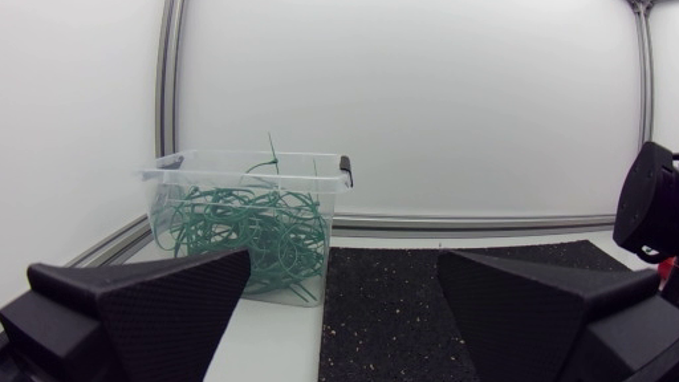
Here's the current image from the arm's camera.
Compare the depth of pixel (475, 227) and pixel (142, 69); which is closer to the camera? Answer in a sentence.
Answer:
Pixel (142, 69) is the nearer one.
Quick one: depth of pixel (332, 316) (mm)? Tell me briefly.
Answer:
Estimated at 334 millimetres.
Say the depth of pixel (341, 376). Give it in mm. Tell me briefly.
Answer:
244 millimetres or so.
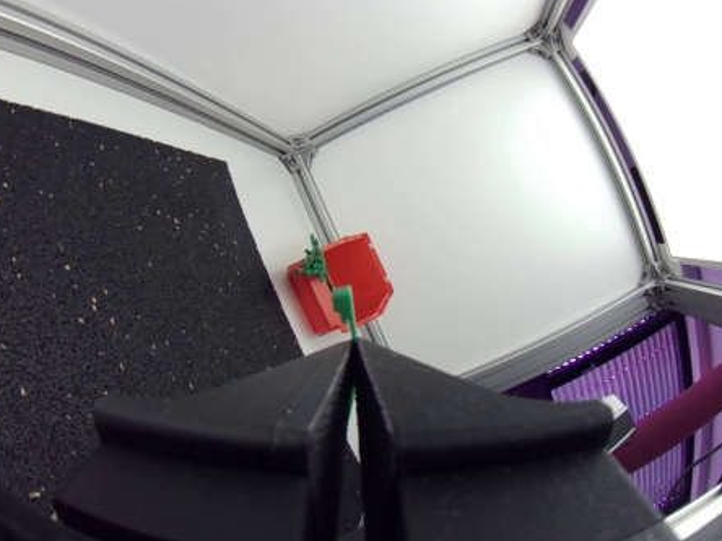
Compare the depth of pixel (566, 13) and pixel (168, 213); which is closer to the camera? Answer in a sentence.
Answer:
Pixel (168, 213) is the nearer one.
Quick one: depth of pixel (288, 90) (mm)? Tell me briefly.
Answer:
Estimated at 653 millimetres.
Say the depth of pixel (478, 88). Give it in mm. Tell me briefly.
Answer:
811 millimetres or so.
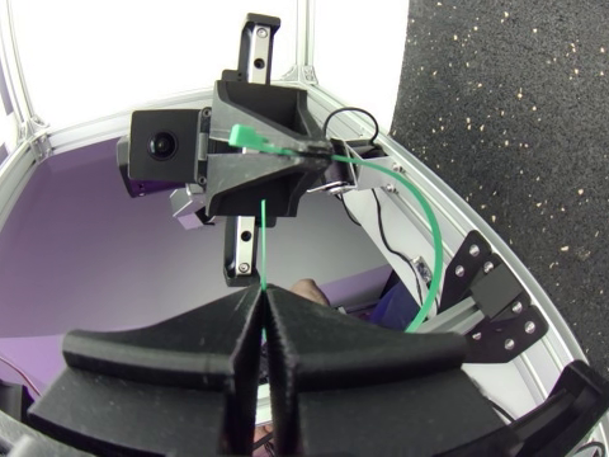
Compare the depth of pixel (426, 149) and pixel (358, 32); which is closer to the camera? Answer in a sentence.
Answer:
Pixel (426, 149) is the nearer one.
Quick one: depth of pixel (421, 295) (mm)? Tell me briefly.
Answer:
Estimated at 464 millimetres.
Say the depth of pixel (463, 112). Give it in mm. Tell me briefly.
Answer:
301 millimetres or so.
